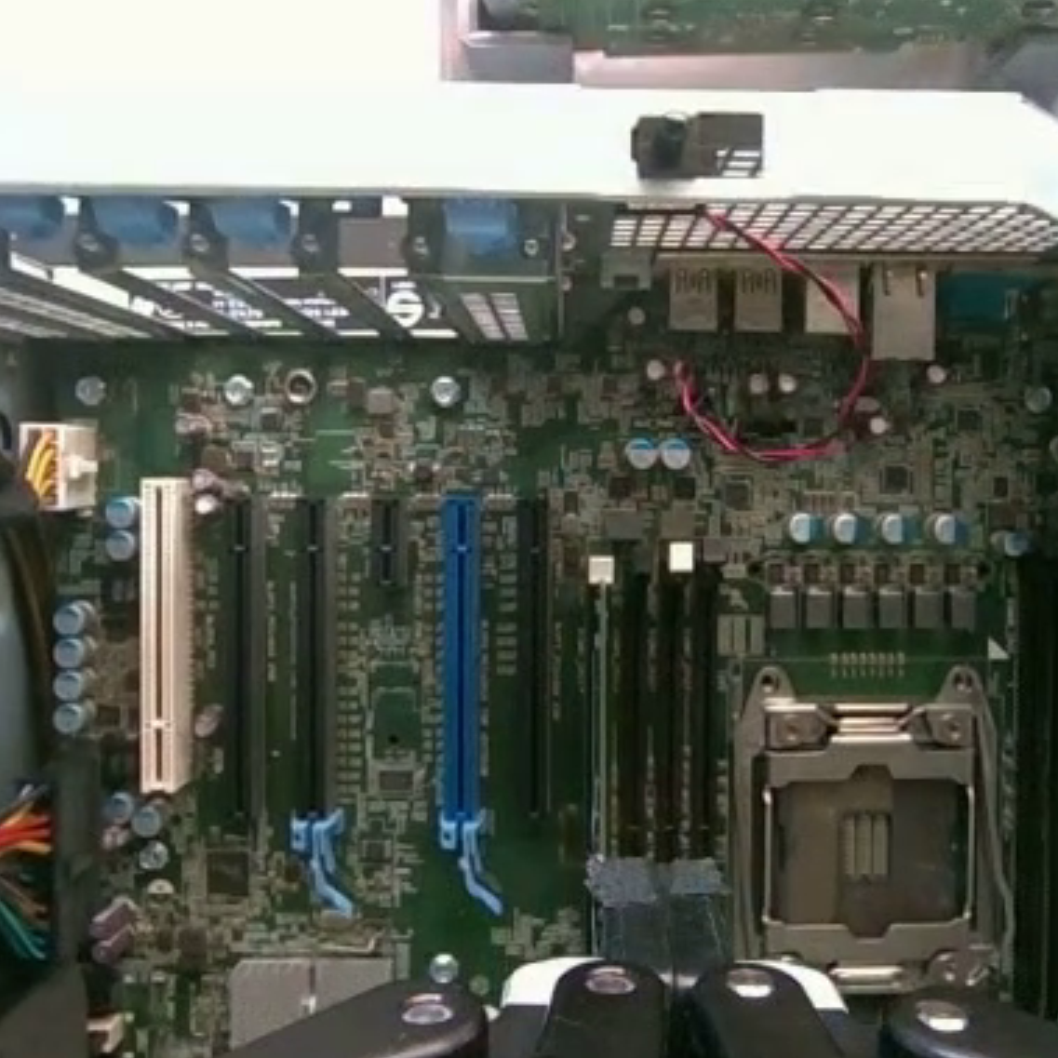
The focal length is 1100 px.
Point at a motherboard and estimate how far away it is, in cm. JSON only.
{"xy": [464, 668], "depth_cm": 31.3}
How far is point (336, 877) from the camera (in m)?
0.316
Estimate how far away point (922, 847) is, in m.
0.320
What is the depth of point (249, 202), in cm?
19.3
